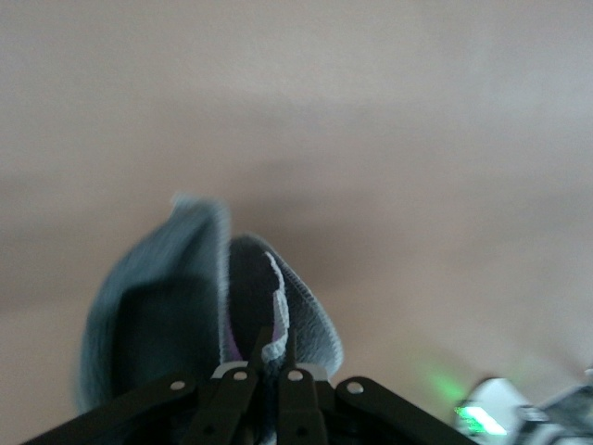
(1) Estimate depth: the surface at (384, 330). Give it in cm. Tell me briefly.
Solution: The surface at (384, 330) sits 63.8 cm from the camera.
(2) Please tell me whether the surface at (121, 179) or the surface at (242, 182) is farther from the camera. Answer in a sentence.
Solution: Of the surface at (121, 179) and the surface at (242, 182), the one with the larger depth is the surface at (242, 182).
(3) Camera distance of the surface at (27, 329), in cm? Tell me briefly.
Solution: The depth of the surface at (27, 329) is 38.1 cm.
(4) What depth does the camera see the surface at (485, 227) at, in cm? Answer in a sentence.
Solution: The camera sees the surface at (485, 227) at a depth of 68.5 cm.
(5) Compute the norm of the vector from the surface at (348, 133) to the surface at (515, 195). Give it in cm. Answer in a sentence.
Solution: Between the surface at (348, 133) and the surface at (515, 195), the distance is 41.9 cm.
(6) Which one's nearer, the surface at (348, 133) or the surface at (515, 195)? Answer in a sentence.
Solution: Of the two, the surface at (348, 133) and the surface at (515, 195), the one nearest the camera is the surface at (348, 133).
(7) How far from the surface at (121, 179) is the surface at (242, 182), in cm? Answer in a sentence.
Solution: The distance from the surface at (242, 182) to the surface at (121, 179) is 13.4 cm.
